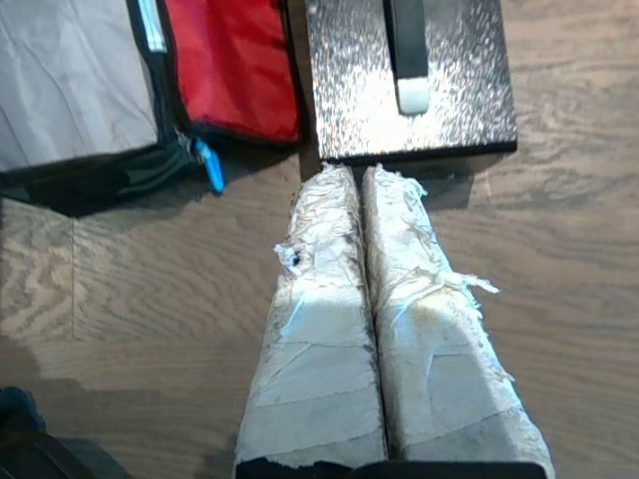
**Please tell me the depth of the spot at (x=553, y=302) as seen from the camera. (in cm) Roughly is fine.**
~58 centimeters

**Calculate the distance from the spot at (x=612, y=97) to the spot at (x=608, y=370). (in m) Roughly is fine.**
~0.28 meters

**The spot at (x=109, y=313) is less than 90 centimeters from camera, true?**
Yes

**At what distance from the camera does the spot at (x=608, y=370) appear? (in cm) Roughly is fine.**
~58 centimeters

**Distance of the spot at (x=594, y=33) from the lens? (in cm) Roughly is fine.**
~59 centimeters

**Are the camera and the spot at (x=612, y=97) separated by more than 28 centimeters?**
Yes

